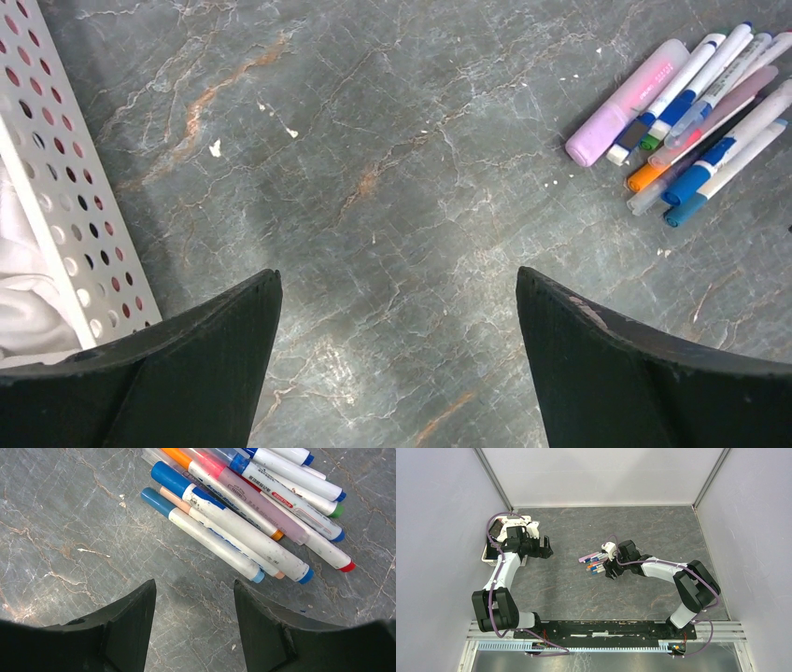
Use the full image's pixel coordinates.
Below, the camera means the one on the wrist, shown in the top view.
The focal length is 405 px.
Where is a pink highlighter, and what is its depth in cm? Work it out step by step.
Position in the image: (626, 103)
Edge pixels: (616, 90), (639, 112)
Span in the image = √((639 - 616)² + (112 - 90)²) = 32 px
True span ≈ 2.2 cm
Depth = focal length × true span / span in the image = 405 × 2.2 / 32 = 27.8 cm
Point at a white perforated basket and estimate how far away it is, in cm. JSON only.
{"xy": [66, 187], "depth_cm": 19.1}
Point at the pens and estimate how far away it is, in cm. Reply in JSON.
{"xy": [696, 121], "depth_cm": 27.6}
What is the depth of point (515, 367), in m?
0.294
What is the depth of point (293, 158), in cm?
25.7
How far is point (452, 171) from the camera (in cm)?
27.6
